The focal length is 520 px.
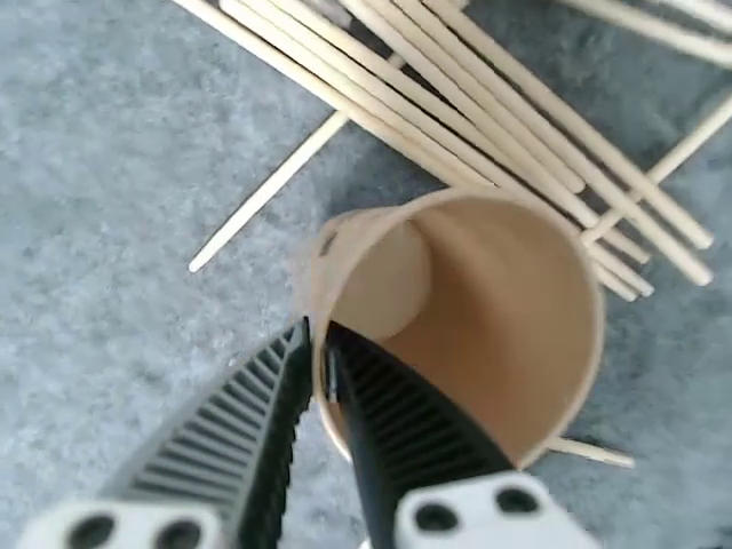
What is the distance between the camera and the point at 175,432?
0.092 metres

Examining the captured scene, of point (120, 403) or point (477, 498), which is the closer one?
point (477, 498)

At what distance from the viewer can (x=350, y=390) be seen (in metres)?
0.108

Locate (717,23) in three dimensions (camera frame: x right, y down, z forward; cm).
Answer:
(12.1, -8.7, 17.6)

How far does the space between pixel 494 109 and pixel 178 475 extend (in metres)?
0.160

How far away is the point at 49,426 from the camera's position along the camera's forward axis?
0.247 meters

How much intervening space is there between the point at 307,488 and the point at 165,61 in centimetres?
19.6

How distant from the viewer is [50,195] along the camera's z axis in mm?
209

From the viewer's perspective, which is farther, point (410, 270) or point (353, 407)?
point (410, 270)

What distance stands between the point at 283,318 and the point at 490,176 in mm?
102

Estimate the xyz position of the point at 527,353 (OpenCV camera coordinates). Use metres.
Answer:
(0.052, 0.025, 0.167)

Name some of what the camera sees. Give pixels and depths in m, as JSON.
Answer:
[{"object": "cup", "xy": [480, 310], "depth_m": 0.187}, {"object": "chopsticks", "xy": [503, 114], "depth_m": 0.189}]

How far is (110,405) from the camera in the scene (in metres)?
0.241

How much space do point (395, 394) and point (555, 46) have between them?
0.143 m

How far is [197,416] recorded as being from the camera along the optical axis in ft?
0.316

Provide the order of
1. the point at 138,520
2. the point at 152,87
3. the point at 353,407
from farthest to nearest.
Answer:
the point at 152,87 → the point at 353,407 → the point at 138,520

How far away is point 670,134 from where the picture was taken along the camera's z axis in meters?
0.190

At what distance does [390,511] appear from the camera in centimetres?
7.8
